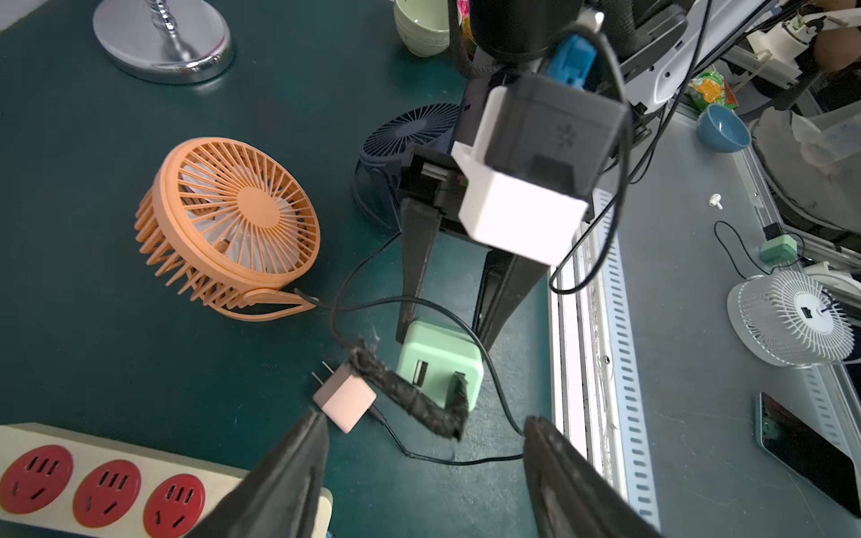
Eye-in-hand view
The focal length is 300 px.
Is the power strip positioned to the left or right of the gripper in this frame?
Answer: left
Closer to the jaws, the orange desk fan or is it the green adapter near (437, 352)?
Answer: the green adapter
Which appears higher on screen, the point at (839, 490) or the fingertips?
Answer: the fingertips
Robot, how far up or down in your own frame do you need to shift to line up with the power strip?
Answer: 139 millimeters down
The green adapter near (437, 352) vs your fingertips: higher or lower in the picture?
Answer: higher
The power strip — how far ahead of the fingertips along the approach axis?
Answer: 72 millimeters
